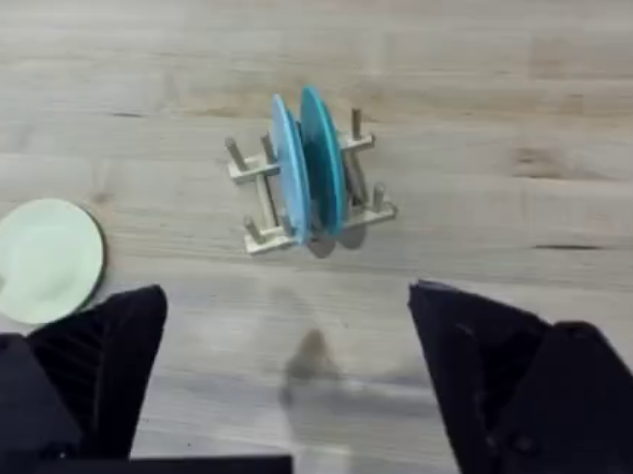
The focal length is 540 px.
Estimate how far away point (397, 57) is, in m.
0.487
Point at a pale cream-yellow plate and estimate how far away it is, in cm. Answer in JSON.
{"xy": [44, 251], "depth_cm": 49.1}
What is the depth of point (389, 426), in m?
0.422
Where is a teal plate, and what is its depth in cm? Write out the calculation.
Location: (317, 131)
Edges: (310, 85), (336, 232)
Size in pixels = √((336 - 310)² + (232 - 85)²) = 149 px
Actual size ≈ 10.4 cm
Depth = focal length · actual size / size in pixels = 540 · 10.4 / 149 = 37.7 cm
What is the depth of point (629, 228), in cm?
43.0
